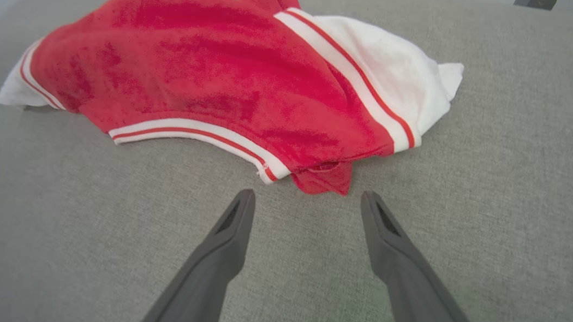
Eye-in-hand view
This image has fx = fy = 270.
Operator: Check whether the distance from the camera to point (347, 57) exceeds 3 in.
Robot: yes
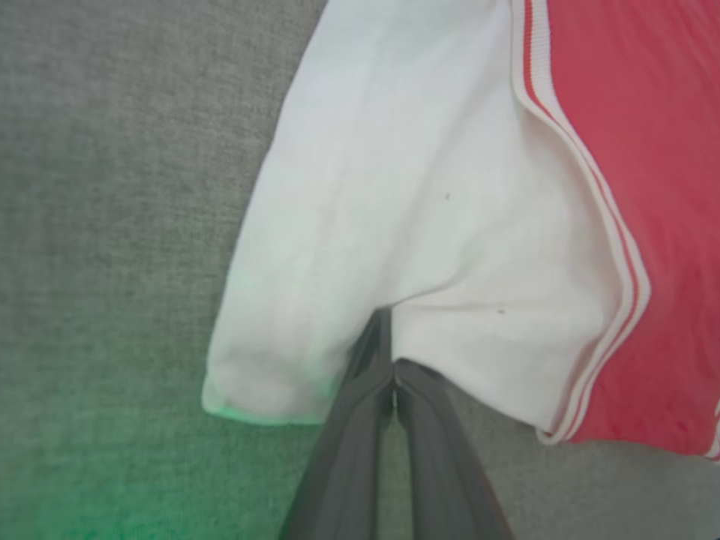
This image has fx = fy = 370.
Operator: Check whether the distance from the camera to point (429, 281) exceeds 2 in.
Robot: yes
